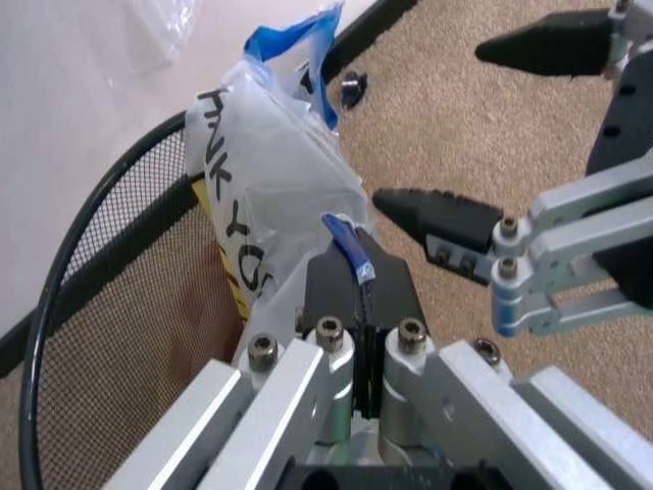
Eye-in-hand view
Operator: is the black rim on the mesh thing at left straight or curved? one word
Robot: Curved
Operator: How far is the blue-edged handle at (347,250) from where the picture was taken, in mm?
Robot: 119
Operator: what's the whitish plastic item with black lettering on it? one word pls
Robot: Bag
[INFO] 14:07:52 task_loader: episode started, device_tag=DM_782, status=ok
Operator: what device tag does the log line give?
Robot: The device tag in the log is DM_782.
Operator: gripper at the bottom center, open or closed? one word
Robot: Closed
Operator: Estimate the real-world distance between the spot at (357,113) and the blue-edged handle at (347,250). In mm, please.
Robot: 447
